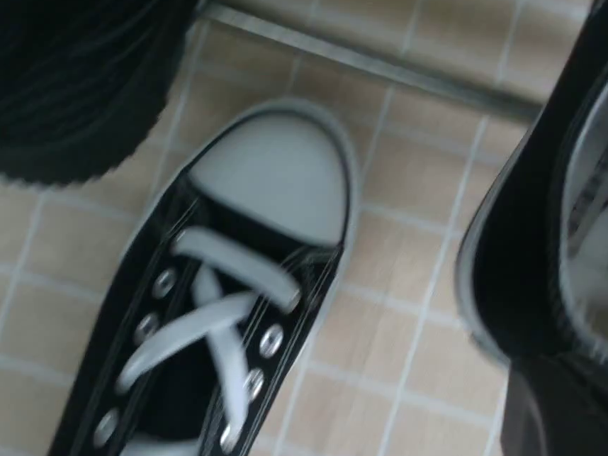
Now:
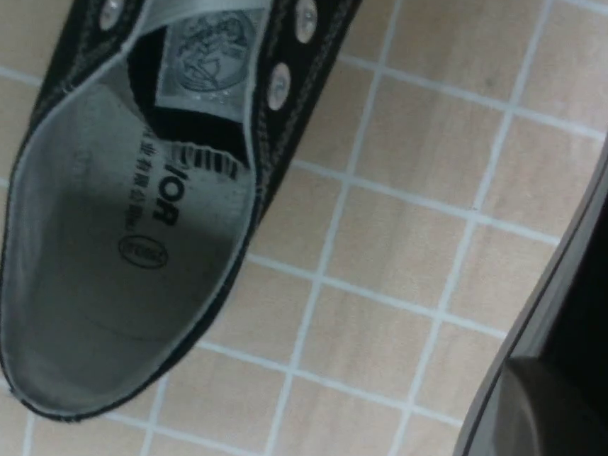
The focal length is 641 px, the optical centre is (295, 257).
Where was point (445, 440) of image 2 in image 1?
out of view
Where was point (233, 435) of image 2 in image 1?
out of view
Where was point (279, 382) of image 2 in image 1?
out of view
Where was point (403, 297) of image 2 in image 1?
out of view
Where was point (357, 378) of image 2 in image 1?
out of view
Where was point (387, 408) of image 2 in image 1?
out of view
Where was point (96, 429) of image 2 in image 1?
out of view
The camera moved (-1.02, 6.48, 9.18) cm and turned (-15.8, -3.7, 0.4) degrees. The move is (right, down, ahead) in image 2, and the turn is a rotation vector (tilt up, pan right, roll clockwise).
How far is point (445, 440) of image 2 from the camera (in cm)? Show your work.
In image 1: out of view, so can't triangulate
Estimated depth ≈ 25.6 cm
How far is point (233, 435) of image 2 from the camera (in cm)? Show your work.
In image 1: out of view, so can't triangulate
Estimated depth ≈ 26.4 cm
